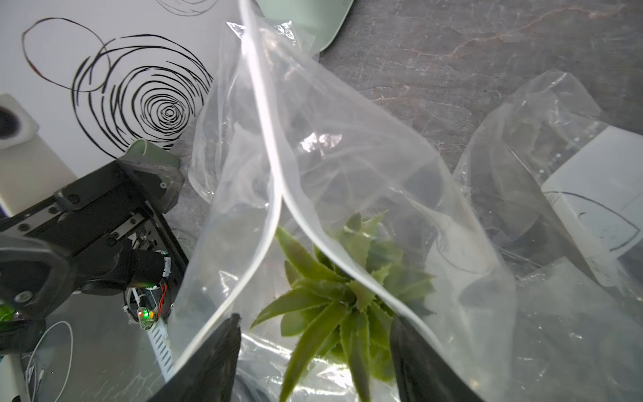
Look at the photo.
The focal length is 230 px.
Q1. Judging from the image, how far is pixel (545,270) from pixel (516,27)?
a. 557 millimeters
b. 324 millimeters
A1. b

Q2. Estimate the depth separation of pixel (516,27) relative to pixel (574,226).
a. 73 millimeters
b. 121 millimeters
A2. b

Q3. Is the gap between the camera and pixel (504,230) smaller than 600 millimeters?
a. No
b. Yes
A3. b

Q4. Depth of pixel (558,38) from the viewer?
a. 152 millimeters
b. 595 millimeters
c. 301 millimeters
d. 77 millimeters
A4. c

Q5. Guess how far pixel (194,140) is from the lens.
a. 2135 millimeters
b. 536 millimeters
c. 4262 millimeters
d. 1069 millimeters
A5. b

